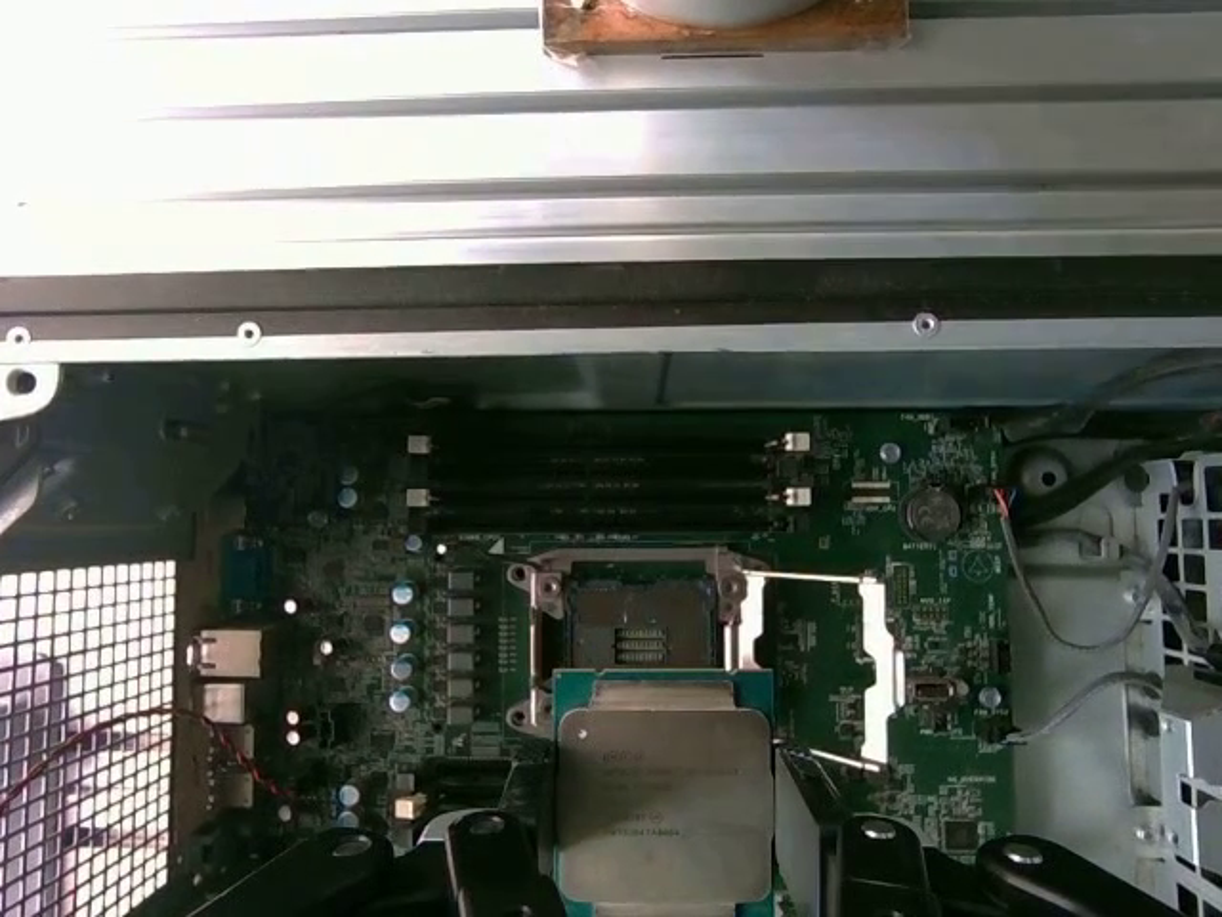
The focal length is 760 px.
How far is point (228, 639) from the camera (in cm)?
27.0
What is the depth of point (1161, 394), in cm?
26.5
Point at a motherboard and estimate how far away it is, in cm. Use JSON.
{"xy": [440, 568], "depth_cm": 29.8}
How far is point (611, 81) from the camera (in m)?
0.33
